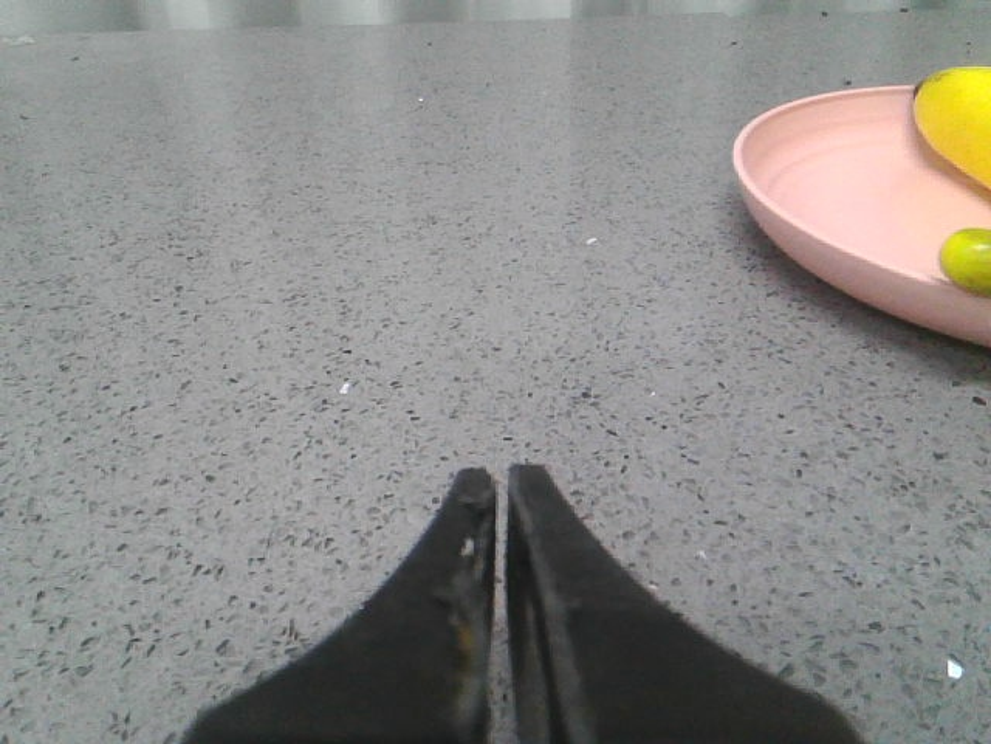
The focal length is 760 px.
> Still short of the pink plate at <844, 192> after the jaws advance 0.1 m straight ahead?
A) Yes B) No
A
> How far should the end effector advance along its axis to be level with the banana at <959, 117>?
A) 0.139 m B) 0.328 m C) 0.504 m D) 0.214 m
D
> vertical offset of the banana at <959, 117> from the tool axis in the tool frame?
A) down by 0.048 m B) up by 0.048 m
B
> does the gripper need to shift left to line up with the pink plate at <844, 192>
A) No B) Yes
A
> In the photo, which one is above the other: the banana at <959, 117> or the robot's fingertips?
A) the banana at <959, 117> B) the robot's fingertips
A
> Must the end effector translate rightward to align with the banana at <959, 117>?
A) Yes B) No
A
